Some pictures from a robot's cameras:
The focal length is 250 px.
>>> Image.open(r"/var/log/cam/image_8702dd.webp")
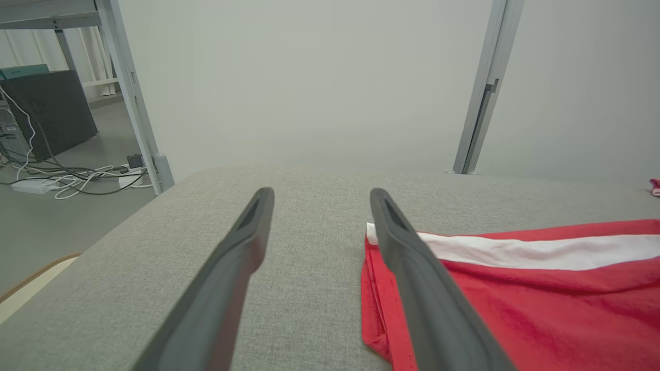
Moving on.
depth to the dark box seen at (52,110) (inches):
56.4
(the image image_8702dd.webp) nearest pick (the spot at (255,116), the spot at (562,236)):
spot at (562,236)
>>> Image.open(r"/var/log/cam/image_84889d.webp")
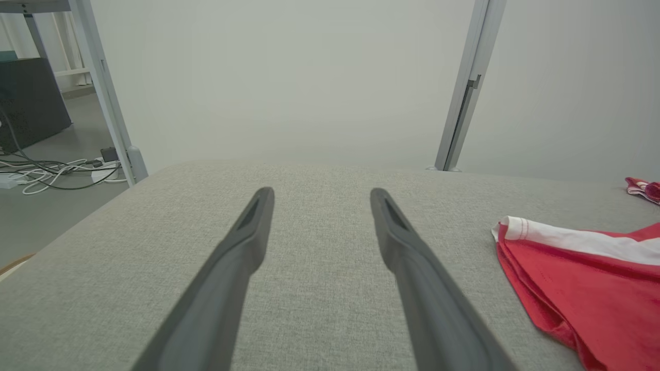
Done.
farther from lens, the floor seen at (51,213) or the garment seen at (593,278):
floor
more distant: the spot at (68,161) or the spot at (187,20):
spot at (68,161)
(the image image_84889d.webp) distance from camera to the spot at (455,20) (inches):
22.8
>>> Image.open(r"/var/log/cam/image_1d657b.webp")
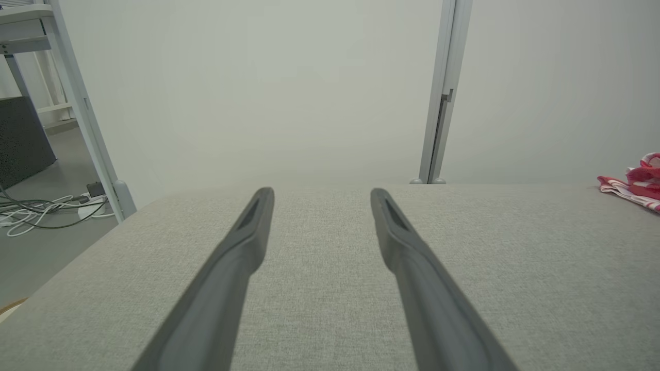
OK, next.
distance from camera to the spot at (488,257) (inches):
11.2
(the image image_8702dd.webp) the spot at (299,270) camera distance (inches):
10.2
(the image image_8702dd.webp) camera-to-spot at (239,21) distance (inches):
25.9
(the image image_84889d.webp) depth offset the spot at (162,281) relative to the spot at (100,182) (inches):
-36.0
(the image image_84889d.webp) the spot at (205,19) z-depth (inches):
25.0
